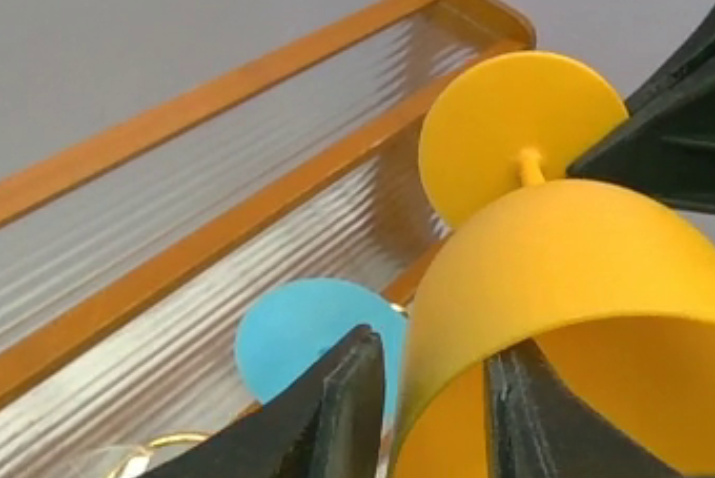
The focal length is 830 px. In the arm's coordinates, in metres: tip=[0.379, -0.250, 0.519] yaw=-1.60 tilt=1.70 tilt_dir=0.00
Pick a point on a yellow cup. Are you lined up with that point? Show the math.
Yellow cup: at (617, 247)
Where the gripper would land if it went straight down: (432, 341)
Gap right in the image ≈ 0.030 m
Gap up in the image ≈ 0.012 m
Image right, in the arm's axes = (cos(yaw), sin(yaw)) = (cos(-1.60), sin(-1.60)) = (-0.029, -1.000)
Image up, in the arm's axes = (-sin(yaw), cos(yaw)) = (1.000, -0.029)
Move = gap right · image right + gap up · image up = 0.030 · (-0.029, -1.000) + 0.012 · (1.000, -0.029) = (0.011, -0.030) m
Goal = tip + move = (0.379, -0.250) + (0.011, -0.030) = (0.390, -0.280) m
Distance to move = √(0.011² + (-0.030)²) = 0.032 m
Lined up (within 0.02 m)? 0.032 ≥ 0.02, so no
